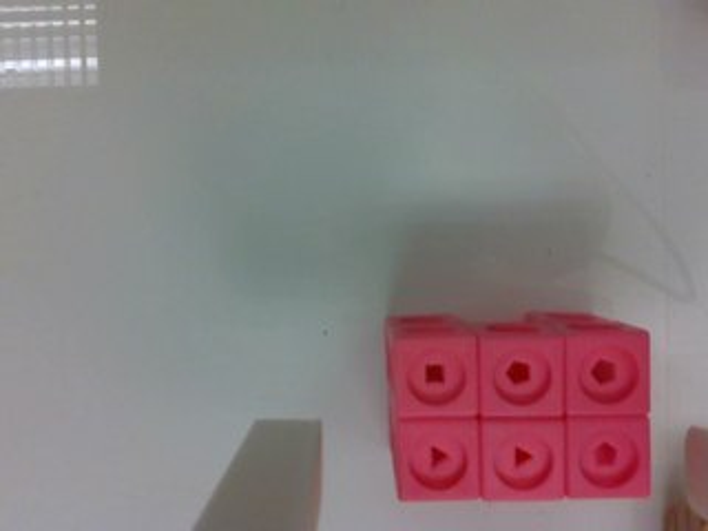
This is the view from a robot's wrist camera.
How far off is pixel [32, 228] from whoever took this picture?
The estimated depth of pixel [32, 228] from the camera is 18.6 centimetres.
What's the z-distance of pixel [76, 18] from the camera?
Pixel [76, 18] has a depth from the camera of 18.4 centimetres.
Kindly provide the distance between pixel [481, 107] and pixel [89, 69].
The distance of pixel [481, 107] from pixel [89, 69] is about 10.6 centimetres.
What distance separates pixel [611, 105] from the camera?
Relative to the camera, pixel [611, 105] sits at a depth of 18.5 centimetres.
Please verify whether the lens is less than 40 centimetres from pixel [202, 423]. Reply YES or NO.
YES
